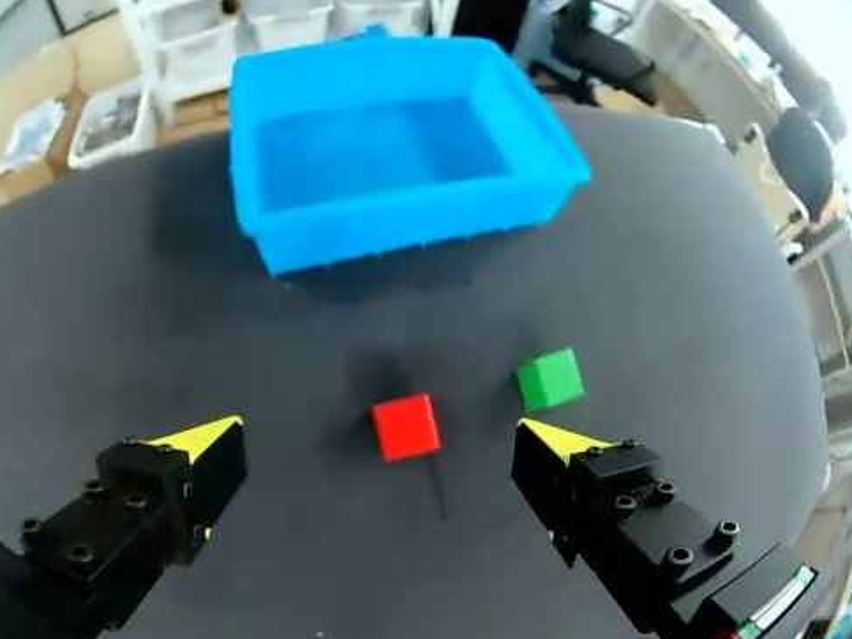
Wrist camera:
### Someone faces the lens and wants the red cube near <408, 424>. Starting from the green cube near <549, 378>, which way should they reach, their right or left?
right

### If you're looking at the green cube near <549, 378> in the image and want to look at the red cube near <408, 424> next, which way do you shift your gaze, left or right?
left

